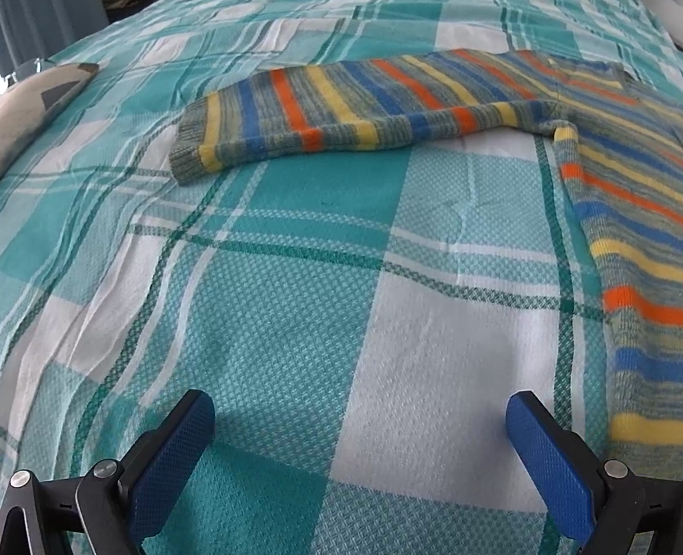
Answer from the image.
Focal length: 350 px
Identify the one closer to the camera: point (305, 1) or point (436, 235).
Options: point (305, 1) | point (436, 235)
point (436, 235)
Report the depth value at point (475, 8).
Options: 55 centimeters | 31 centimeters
31 centimeters
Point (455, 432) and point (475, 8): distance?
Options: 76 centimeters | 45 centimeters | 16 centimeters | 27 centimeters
45 centimeters
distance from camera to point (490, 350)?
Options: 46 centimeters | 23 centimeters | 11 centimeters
11 centimeters
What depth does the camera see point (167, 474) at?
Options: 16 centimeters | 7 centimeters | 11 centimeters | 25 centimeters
7 centimeters
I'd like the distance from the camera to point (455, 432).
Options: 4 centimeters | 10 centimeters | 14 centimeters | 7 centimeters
10 centimeters
